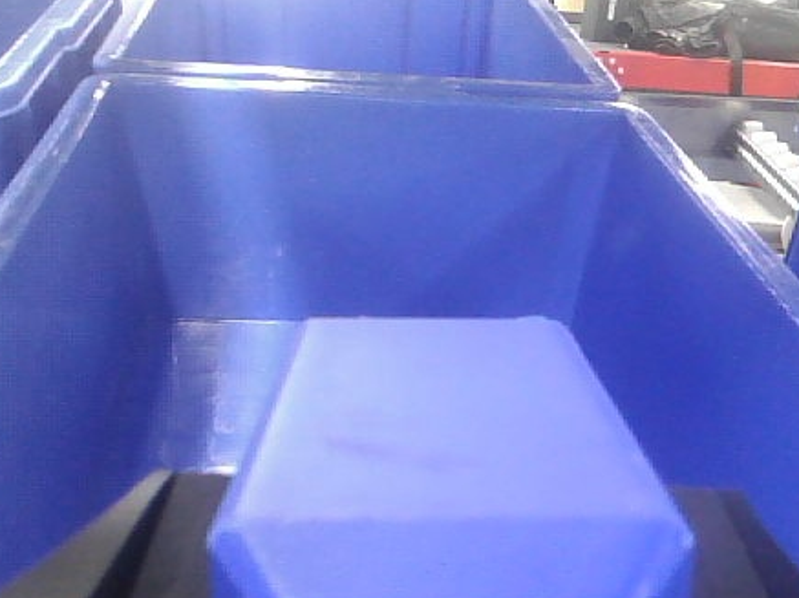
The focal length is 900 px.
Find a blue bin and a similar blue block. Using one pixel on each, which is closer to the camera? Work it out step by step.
Blue bin: pixel (410, 17), depth ≈ 91.4 cm
Similar blue block: pixel (454, 544), depth ≈ 8.0 cm
Depths: 8.0 < 91.4
Closer to the camera: similar blue block
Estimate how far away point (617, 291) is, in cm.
56.6
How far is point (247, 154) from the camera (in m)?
0.560
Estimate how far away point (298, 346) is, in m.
0.117
